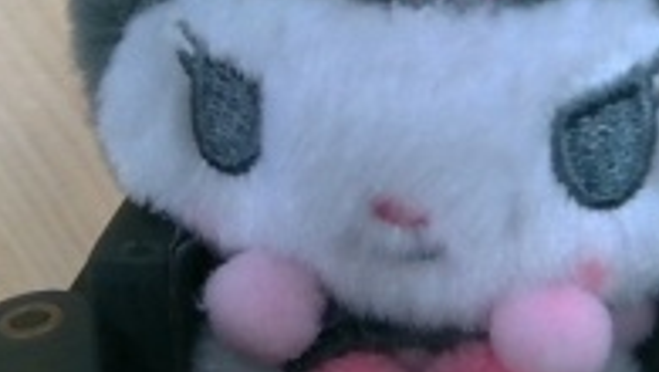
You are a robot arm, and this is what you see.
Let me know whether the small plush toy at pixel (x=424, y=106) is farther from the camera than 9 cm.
no
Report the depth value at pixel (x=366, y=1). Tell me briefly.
Estimated at 6.4 cm.
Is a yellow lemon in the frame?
no
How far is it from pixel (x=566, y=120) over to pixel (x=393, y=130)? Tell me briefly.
~1.5 cm
